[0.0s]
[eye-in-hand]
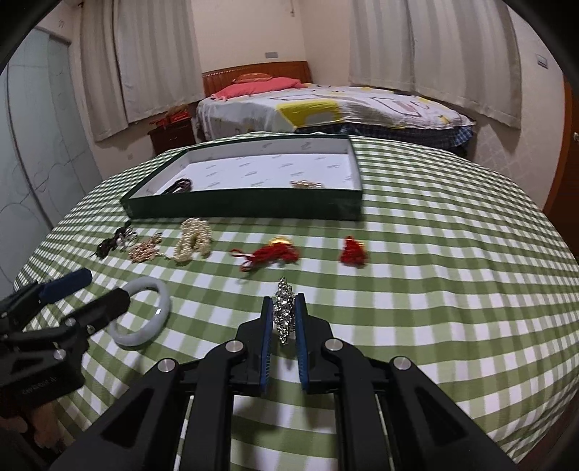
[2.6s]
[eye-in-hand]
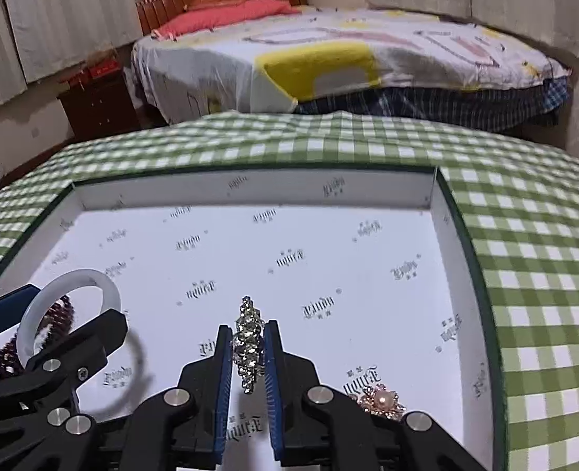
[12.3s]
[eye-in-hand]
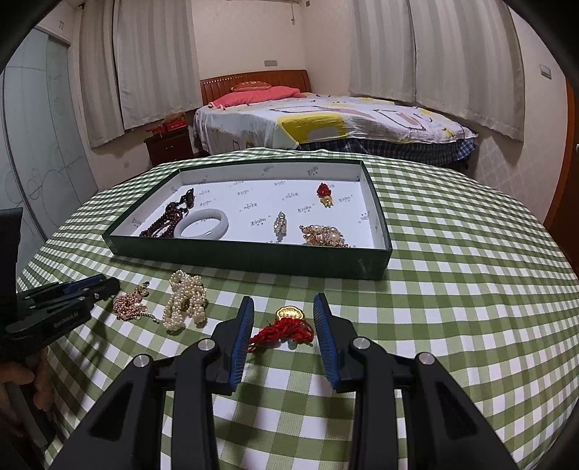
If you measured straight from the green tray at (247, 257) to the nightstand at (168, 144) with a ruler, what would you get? roughly 88 inches
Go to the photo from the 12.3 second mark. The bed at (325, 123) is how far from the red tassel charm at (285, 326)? I get 24 inches.
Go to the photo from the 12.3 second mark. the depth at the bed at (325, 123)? Roughly 23 inches from the viewpoint.
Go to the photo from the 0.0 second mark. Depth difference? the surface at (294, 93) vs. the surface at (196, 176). Around 23 inches, I think.
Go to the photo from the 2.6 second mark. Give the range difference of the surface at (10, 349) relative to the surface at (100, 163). Roughly -9 inches.
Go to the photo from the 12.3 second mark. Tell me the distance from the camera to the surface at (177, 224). 11 inches from the camera.
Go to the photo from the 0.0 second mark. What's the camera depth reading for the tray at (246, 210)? Maybe 9 inches.
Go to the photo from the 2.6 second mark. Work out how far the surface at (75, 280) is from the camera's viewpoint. I'd say 6 inches.
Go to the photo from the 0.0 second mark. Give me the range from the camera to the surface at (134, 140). It's roughly 76 inches from the lens.
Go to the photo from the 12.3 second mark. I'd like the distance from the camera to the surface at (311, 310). The surface at (311, 310) sits about 7 inches away.
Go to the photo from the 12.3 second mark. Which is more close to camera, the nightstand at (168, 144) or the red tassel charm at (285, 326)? The red tassel charm is closer to the camera.
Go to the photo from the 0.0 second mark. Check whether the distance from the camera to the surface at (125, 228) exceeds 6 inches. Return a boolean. True
